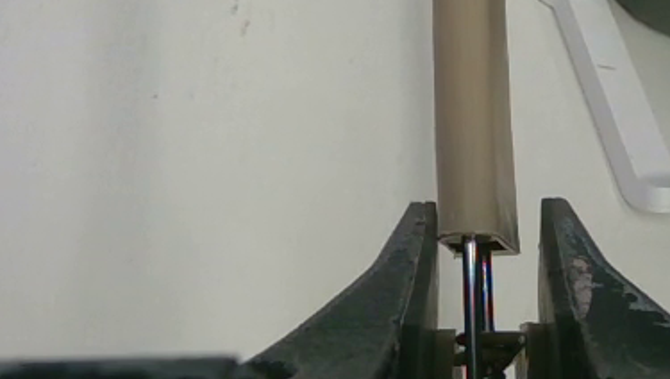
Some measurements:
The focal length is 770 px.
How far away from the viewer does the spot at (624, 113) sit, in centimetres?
42.2
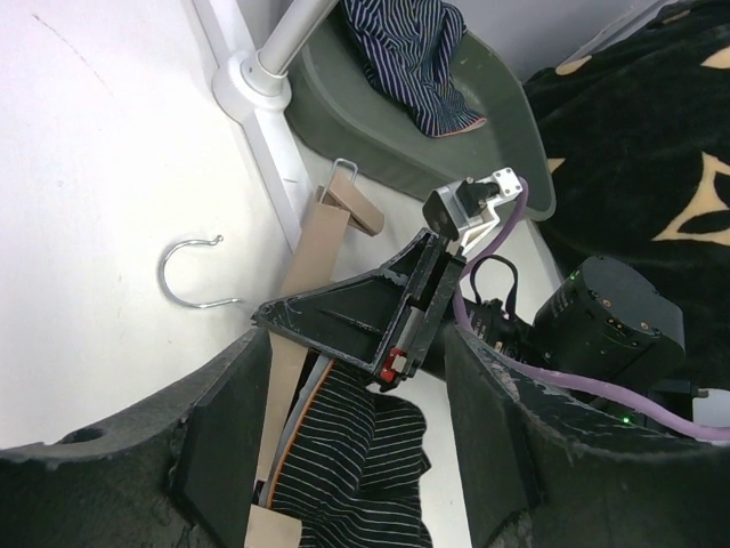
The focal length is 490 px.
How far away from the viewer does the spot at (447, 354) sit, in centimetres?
14.3
